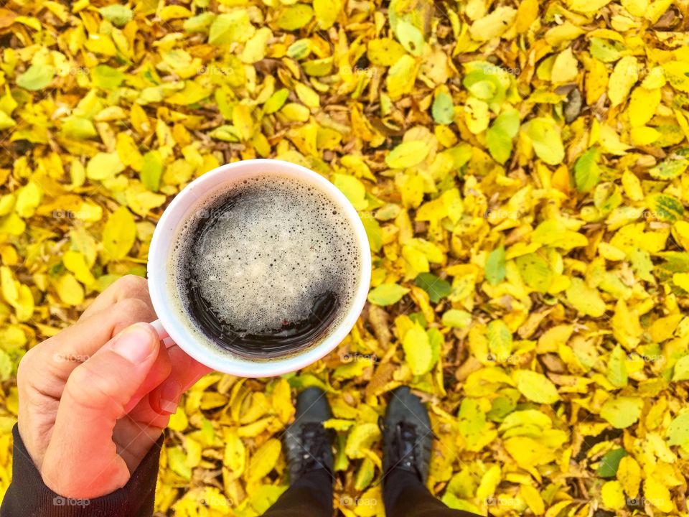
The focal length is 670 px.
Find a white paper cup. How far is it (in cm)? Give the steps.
Pixel: (166, 286)
Opposite edges: (231, 164), (252, 375)
Span in the image = sqrt((252 - 231)**2 + (375 - 164)**2) = 212 px
Real span ~ 7.9 cm
Depth = focal length * real span / span in the image = 670 * 7.9 / 212 = 25.0 cm
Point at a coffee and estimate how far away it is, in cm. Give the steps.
Pixel: (265, 266)
Opposite edges: (179, 309), (352, 225)
Span in the image = sqrt((352 - 179)**2 + (309 - 225)**2) = 192 px
Real span ~ 7.7 cm
Depth = focal length * real span / span in the image = 670 * 7.7 / 192 = 26.9 cm
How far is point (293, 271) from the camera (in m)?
0.274
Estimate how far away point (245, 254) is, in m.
0.271
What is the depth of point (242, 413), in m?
0.409
